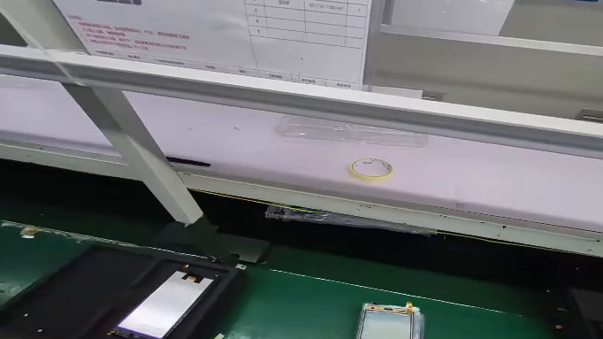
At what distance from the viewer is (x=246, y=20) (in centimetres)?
28.2

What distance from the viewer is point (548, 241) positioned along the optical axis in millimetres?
368

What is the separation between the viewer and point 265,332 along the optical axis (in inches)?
26.46

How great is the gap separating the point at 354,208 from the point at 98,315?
731mm

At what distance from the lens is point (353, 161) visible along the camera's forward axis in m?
0.59

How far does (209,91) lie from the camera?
0.33 m

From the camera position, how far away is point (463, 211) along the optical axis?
426 mm

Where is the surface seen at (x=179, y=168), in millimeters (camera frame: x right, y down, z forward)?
(-219, 4, 588)

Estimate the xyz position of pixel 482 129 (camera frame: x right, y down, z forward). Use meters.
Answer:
(0.167, -0.051, 0.237)

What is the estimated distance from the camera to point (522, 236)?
1.253ft

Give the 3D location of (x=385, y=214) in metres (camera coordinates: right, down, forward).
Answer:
(0.150, 0.103, 0.461)

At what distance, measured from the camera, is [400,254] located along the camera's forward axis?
946mm

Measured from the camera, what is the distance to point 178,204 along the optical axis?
61.0 cm
